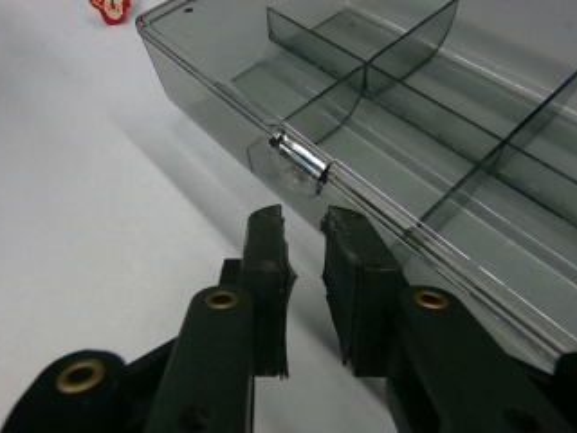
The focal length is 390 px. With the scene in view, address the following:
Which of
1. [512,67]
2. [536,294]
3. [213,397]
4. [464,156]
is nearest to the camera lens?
[213,397]

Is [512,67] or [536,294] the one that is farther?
[512,67]

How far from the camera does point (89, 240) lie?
0.151 m

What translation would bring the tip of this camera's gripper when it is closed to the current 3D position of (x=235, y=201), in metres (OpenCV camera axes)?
(-0.025, -0.012, 0.044)

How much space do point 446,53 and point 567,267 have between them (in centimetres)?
11.5

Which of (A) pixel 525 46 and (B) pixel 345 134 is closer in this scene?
(B) pixel 345 134

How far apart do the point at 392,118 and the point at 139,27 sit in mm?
108

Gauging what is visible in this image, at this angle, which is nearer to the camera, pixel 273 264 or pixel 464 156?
pixel 273 264

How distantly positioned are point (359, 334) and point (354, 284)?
0.40 inches

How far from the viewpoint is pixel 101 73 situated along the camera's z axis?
0.674 ft

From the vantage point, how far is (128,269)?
14.3 cm

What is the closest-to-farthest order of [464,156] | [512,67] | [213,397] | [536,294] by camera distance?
[213,397]
[536,294]
[464,156]
[512,67]

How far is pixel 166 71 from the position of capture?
15.0cm

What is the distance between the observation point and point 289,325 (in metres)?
0.129

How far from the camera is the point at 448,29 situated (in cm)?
18.6

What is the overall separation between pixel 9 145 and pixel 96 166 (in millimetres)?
51

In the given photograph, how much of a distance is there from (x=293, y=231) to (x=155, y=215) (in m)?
0.056

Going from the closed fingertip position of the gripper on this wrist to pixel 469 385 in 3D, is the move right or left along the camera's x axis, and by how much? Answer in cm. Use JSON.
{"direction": "right", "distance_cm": 2.0}

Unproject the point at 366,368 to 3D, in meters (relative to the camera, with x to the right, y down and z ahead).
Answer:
(0.015, 0.030, 0.077)

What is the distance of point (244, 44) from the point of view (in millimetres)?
184

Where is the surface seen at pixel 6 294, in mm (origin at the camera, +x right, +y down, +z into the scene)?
(-105, 29, 141)

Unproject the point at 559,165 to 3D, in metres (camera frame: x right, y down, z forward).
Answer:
(0.104, -0.020, 0.154)

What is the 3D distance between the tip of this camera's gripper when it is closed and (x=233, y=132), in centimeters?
5.0

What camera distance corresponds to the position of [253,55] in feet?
0.630

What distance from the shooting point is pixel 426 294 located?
0.071 meters

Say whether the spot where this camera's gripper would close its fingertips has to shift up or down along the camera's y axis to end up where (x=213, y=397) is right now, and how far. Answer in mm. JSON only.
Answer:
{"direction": "down", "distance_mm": 16}

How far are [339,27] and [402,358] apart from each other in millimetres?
190
